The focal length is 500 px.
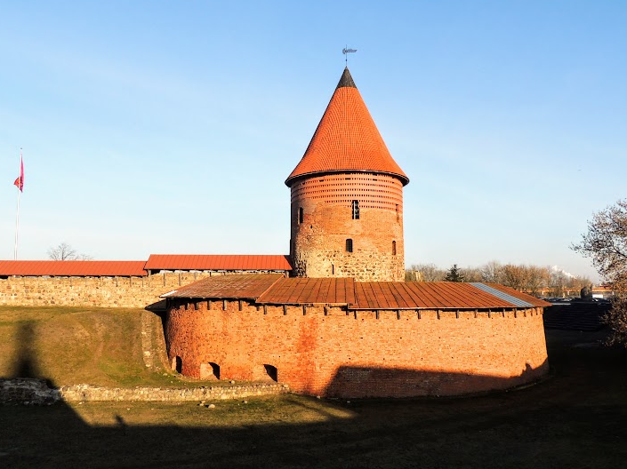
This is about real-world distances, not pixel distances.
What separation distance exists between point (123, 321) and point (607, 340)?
68.1 feet

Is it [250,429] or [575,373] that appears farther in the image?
[575,373]

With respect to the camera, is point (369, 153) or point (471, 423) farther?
point (369, 153)

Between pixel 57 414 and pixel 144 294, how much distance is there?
34.7ft

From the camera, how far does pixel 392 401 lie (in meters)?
15.2

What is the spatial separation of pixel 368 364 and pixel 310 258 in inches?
253

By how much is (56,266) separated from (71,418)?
12.9 meters

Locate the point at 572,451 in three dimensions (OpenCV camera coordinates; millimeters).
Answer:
(5734, 4826, 11125)

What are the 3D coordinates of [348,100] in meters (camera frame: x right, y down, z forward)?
(1.59, -6.19, 23.09)

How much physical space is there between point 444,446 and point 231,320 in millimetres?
8203

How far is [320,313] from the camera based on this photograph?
52.5 ft

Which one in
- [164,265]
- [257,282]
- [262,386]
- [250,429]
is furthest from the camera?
[164,265]

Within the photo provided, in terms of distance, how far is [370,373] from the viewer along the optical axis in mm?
15561

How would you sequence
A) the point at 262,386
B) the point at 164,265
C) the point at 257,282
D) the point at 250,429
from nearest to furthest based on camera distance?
the point at 250,429
the point at 262,386
the point at 257,282
the point at 164,265

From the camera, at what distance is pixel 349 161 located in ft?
68.5

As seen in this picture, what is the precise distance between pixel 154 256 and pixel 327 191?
30.7ft

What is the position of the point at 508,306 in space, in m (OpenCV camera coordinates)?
(6.37, 2.38, 16.42)

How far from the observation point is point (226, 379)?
1664cm

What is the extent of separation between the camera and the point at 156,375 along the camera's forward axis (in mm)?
17542

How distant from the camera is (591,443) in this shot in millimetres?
11638

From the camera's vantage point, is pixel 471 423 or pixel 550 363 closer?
pixel 471 423

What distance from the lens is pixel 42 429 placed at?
12.0 metres

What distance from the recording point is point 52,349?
58.4 ft
